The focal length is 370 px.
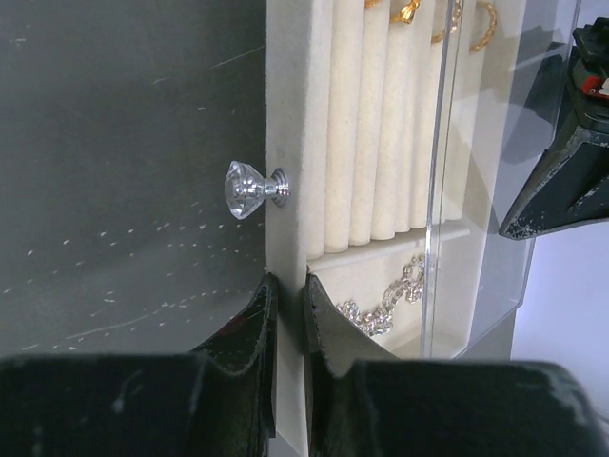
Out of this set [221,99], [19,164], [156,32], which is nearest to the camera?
[19,164]

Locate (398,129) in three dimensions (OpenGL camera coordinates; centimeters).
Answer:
(4.5, 4.9, -17.8)

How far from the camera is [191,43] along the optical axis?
18.3 cm

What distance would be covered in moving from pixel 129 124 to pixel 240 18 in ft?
0.268

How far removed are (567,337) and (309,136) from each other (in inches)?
25.59

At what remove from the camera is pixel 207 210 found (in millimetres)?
212

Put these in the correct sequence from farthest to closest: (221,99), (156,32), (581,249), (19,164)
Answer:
(581,249) > (221,99) > (156,32) > (19,164)

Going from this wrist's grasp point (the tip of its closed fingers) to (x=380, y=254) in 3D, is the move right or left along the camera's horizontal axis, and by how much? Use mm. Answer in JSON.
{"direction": "right", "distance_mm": 42}

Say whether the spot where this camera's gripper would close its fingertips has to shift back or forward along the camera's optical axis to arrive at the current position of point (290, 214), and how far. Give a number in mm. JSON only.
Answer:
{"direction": "back", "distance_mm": 19}

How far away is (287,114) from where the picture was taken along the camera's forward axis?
0.410 ft

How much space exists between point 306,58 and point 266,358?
8.9 cm

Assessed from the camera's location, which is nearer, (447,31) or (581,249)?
(447,31)

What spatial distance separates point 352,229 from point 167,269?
0.338ft

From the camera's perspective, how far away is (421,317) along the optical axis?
0.712 ft

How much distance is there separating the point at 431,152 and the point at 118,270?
0.171 metres

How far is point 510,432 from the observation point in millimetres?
30

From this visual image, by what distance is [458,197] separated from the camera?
0.647 feet

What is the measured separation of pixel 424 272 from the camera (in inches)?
7.96

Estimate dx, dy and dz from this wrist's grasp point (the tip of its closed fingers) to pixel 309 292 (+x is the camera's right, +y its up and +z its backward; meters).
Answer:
(0.005, 0.000, 0.026)

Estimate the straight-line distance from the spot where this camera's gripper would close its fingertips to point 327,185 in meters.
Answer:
0.050

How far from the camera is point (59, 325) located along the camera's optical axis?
0.579ft

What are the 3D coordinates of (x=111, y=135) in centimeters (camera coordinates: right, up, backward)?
(-8.9, 4.4, -17.1)

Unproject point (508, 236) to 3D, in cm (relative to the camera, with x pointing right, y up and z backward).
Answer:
(12.0, -0.3, -21.7)

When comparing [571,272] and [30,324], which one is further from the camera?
[571,272]

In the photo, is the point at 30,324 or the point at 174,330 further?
the point at 174,330

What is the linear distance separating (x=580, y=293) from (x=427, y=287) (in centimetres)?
48.7

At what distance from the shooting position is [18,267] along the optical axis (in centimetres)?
16.0
